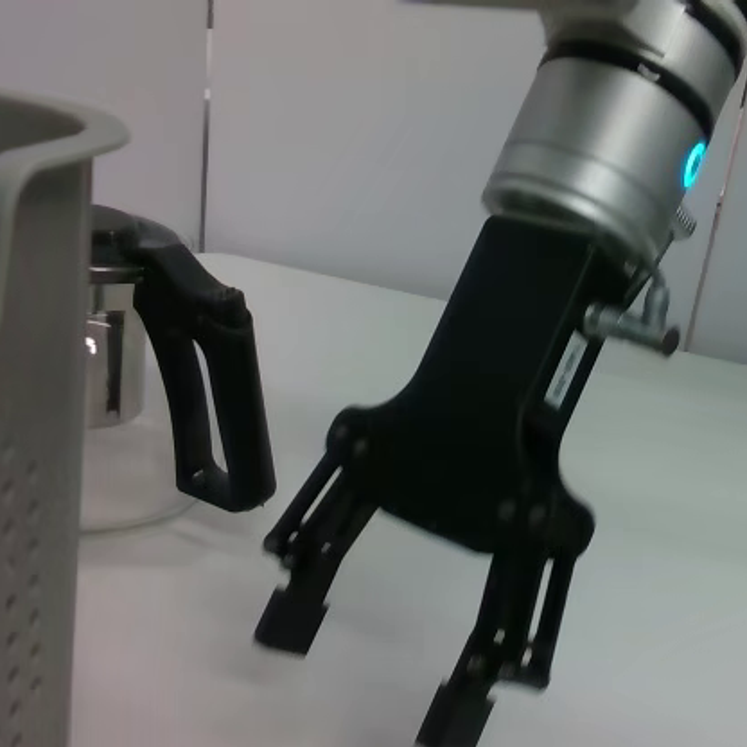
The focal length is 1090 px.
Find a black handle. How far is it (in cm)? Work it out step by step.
Location: (205, 406)
Opposite edges: (167, 228), (244, 511)
Size in pixels = √((244 - 167)² + (511 - 228)²) = 293 px
True size ≈ 12.0 cm
Distance from the camera = focal length × true size / size in pixels = 1090 × 12.0 / 293 = 44.6 cm
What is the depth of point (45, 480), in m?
0.262
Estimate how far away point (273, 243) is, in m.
0.868
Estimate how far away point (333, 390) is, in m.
0.647
